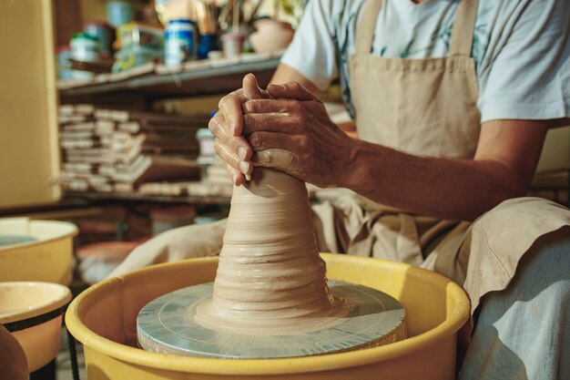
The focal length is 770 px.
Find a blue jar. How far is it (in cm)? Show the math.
Pixel: (179, 42)
Opposite edges: (175, 65), (184, 19)
Span in pixels = sqrt((184 - 175)^2 + (65 - 19)^2) = 47 px
Physical span ≈ 12.5 cm
Depth = focal length * physical span / span in pixels = 770 * 12.5 / 47 = 204.8 cm
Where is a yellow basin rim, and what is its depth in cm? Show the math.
Pixel: (276, 363)
Opposite edges: (79, 341), (464, 322)
Span in pixels = sqrt((464 - 79)^2 + (341 - 322)^2) = 385 px
Physical span ≈ 47.4 cm
Depth = focal length * physical span / span in pixels = 770 * 47.4 / 385 = 94.8 cm
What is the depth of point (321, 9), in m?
1.57
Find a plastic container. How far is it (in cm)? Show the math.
Pixel: (135, 57)
Opposite edges: (113, 64), (161, 51)
Span in pixels = sqrt((161 - 113)^2 + (64 - 51)^2) = 50 px
Physical span ≈ 14.4 cm
Depth = focal length * physical span / span in pixels = 770 * 14.4 / 50 = 221.8 cm
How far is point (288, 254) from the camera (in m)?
1.10
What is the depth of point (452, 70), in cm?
142.9
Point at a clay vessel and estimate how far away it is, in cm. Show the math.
Pixel: (270, 261)
Opposite edges: (267, 331), (274, 170)
Span in pixels = sqrt((274 - 267)^2 + (331 - 170)^2) = 161 px
Physical span ≈ 22.9 cm
Depth = focal length * physical span / span in pixels = 770 * 22.9 / 161 = 109.5 cm
